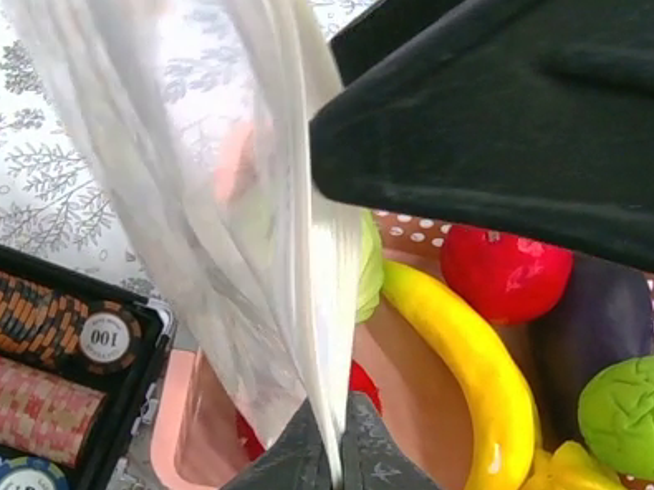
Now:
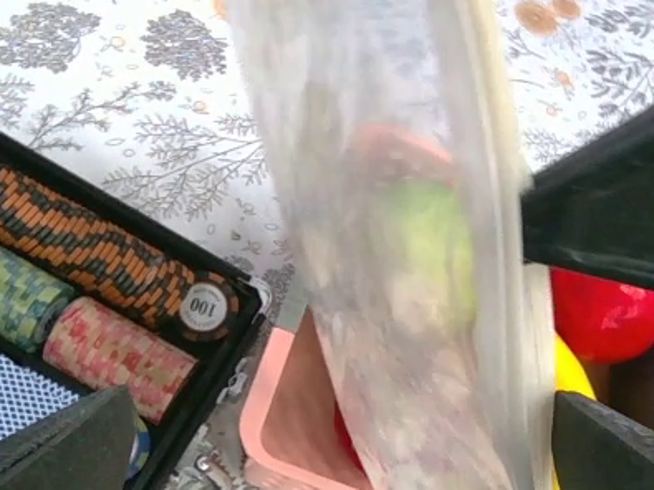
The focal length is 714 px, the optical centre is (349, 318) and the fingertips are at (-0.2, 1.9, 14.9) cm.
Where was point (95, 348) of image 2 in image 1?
out of view
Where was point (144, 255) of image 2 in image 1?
[31, 296]
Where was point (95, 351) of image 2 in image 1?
out of view
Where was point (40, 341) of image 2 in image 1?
out of view
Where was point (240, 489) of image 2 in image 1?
out of view
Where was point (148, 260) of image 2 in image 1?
[35, 301]
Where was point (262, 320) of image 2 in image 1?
[166, 341]
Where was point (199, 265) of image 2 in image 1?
[92, 296]
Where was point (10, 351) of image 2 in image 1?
out of view
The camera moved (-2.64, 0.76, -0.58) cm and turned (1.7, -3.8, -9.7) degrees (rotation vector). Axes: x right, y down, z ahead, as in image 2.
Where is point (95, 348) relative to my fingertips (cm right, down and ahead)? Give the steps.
Match in image 1: out of view, so can't triangulate
Depth ~ 34.9 cm
Right of the camera = (x - centre x) * depth / focal length = (95 - 349) * 34.9 / 714 = -12.4 cm
Down from the camera = (y - centre y) * depth / focal length = (348 - 318) * 34.9 / 714 = 1.5 cm
From the fingertips = (right, down, depth) - fingertips = (-12.4, 1.5, 34.9) - (-0.2, 1.9, 14.9) = (-12.2, -0.4, 20.0) cm
Between the fingers? no
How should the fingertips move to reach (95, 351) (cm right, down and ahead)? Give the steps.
Match in image 1: out of view, so can't triangulate
Depth ~ 34.9 cm
Right of the camera = (x - centre x) * depth / focal length = (95 - 349) * 34.9 / 714 = -12.4 cm
Down from the camera = (y - centre y) * depth / focal length = (351 - 318) * 34.9 / 714 = 1.6 cm
From the fingertips = (right, down, depth) - fingertips = (-12.4, 1.6, 34.9) - (-0.2, 1.9, 14.9) = (-12.2, -0.3, 20.0) cm
Between the fingers? no
